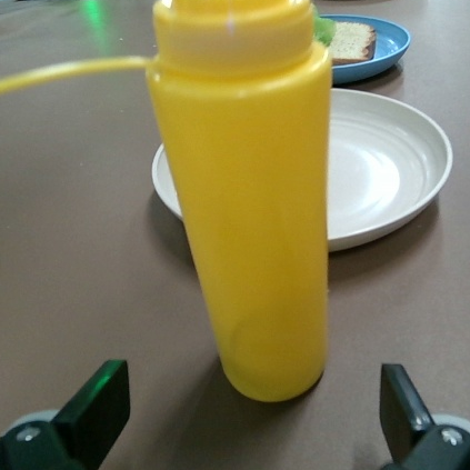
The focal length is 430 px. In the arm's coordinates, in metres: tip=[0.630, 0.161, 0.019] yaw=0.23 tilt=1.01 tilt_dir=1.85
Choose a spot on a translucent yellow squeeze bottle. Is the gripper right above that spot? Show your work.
Translucent yellow squeeze bottle: pixel (238, 76)
Going straight down, the gripper lands at: (258, 372)
Gap right in the image ~ 0.008 m (measured in the arm's xy plane; from this camera angle, the point appears left of the landing spot)
Gap up in the image ~ 0.001 m
Image right, in the arm's axes = (cos(yaw), sin(yaw)) = (cos(0.23), sin(0.23)) = (0.974, 0.228)
Image up, in the arm's axes = (-sin(yaw), cos(yaw)) = (-0.228, 0.974)
Move = gap right * image right + gap up * image up = 0.008 * (0.974, 0.228) + 0.001 * (-0.228, 0.974) = (0.008, 0.003) m
New position = tip + move = (0.630, 0.161) + (0.008, 0.003) = (0.638, 0.164) m
Distance to move = sqrt(0.008**2 + 0.003**2) = 0.009 m
Lined up (within 0.02 m)? 0.009 < 0.02, so yes
